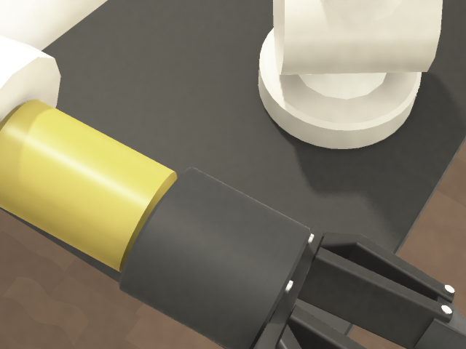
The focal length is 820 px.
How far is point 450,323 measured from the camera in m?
0.324

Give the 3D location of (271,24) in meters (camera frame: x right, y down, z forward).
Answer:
(0.036, -0.138, 0.747)

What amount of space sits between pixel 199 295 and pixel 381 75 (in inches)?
16.04

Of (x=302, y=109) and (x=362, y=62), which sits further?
(x=302, y=109)

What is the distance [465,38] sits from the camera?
74.0 centimetres

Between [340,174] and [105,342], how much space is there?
1.010 metres

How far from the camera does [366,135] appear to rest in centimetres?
65.9

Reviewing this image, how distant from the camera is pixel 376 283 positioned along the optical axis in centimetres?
32.3

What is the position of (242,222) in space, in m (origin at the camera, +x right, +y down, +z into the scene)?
(0.003, 0.018, 0.302)

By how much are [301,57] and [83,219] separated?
1.078ft

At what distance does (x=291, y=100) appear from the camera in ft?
2.159

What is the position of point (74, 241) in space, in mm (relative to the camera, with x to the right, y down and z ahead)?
(-60, 26, 309)

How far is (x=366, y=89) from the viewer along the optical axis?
0.655 m

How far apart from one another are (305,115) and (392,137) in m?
0.083

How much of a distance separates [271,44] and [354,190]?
14.3 centimetres

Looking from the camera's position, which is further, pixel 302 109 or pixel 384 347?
pixel 384 347

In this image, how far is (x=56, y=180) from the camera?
0.300m

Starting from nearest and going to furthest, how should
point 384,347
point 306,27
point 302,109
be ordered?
point 306,27 → point 302,109 → point 384,347

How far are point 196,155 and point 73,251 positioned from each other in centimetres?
12.6

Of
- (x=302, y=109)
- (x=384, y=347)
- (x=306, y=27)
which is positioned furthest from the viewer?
(x=384, y=347)

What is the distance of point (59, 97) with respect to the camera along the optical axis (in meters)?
0.700

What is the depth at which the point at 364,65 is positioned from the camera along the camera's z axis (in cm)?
60.7
